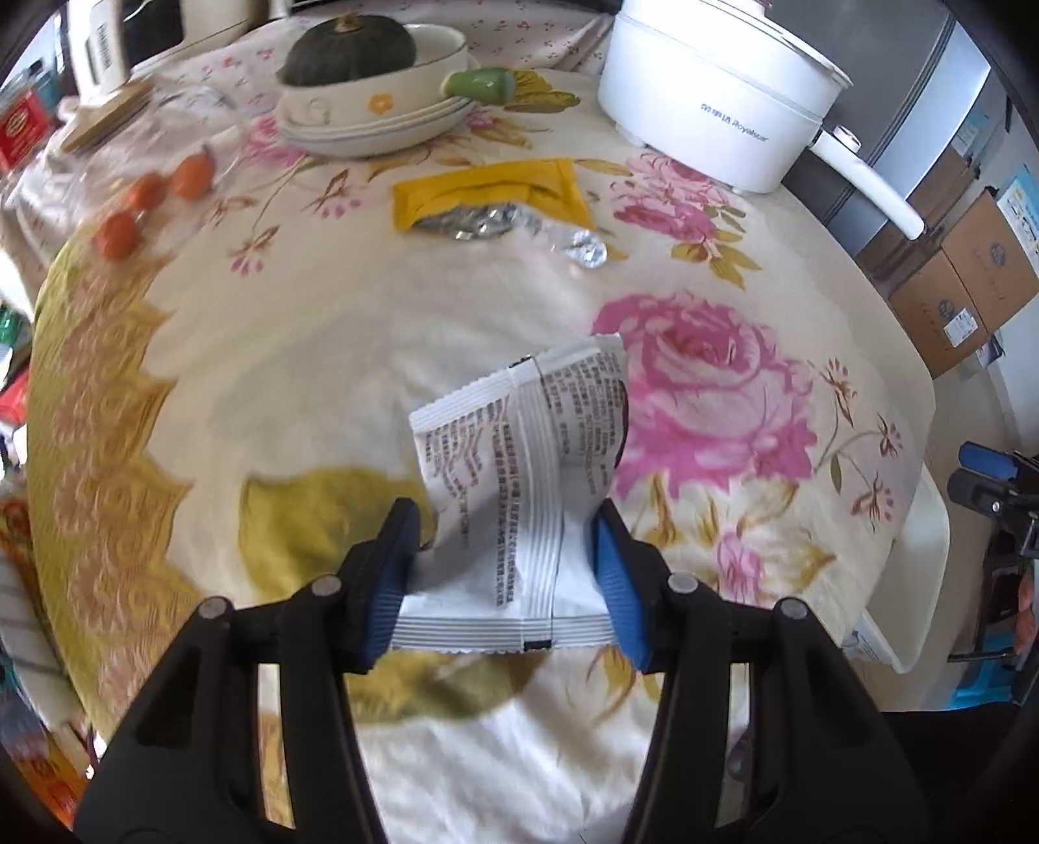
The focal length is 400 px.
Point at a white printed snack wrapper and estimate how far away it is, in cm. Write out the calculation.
Pixel: (517, 452)
Edges: (426, 487), (605, 497)
Size in pixels = √((605 − 426)² + (497 − 487)²) = 179 px
Actual size ≈ 5.1 cm
Distance from the camera = focal length × actual size / size in pixels = 400 × 5.1 / 179 = 11.4 cm
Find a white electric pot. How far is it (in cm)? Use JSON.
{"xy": [690, 95], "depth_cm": 21.5}
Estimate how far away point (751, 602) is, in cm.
15.4
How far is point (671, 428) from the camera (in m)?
0.19
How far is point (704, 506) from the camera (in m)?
0.17
